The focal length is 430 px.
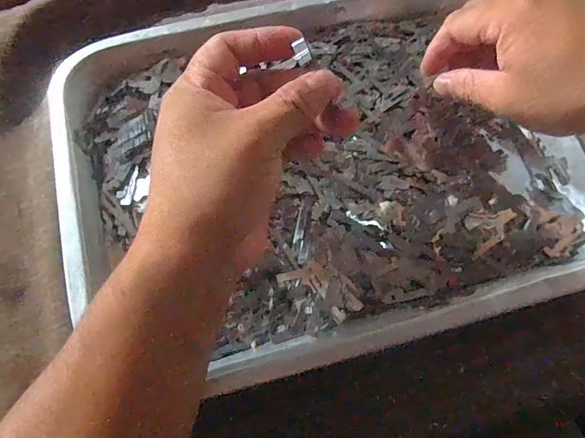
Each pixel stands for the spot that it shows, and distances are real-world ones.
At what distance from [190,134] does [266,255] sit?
116 millimetres

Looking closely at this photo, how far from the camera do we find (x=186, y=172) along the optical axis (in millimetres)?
192

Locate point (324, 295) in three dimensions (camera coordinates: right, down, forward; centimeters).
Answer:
(2.1, 5.1, 28.4)

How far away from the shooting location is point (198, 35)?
0.33 metres

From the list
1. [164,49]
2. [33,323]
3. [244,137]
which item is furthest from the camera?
[164,49]

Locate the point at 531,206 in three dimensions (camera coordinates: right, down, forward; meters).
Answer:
(0.172, -0.009, 0.312)

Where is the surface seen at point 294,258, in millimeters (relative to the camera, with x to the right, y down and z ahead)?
(1, 26, 289)

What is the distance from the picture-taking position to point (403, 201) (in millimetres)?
309

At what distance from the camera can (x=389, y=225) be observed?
0.30m

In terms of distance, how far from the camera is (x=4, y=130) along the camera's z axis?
0.33 m

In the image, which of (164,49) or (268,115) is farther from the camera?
(164,49)

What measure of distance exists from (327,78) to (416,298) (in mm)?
156

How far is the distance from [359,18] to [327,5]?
1.21 inches

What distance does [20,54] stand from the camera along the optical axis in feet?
1.07

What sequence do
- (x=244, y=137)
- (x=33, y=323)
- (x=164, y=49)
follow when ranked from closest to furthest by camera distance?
(x=244, y=137)
(x=33, y=323)
(x=164, y=49)

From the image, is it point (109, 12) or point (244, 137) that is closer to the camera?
point (244, 137)

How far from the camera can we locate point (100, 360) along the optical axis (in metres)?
0.19

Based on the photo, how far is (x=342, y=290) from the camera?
0.29m

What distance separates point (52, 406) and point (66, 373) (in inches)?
0.60

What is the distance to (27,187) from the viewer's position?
1.023 ft

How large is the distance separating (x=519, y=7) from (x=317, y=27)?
15.1cm

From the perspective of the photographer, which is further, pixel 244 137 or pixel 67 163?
pixel 67 163

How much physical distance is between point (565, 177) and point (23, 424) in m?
0.36
